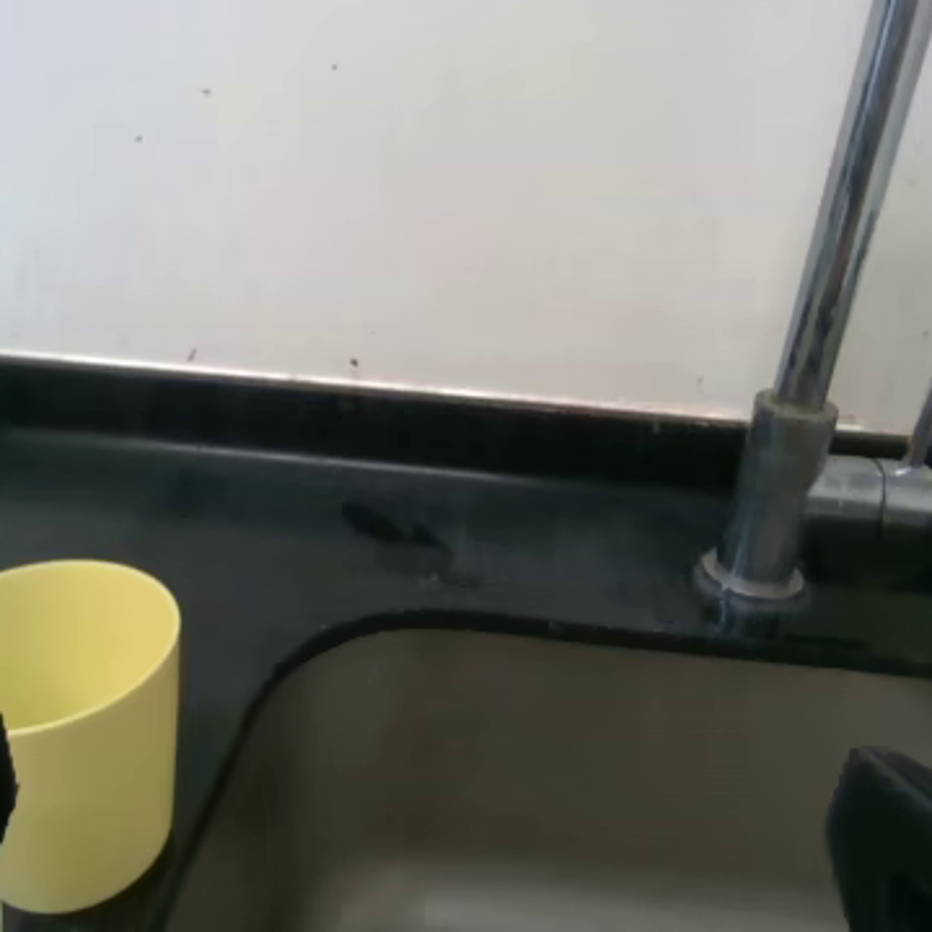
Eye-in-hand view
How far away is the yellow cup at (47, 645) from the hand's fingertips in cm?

~22.1 centimeters.

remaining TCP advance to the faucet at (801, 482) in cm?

~27.0 centimeters.

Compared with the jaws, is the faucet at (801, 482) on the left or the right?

Right.

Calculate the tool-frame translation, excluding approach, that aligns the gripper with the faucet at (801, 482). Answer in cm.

Right by 16.7 centimeters, down by 10.9 centimeters.

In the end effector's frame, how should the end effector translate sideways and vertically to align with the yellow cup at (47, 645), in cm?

Left by 12.6 centimeters, down by 10.6 centimeters.

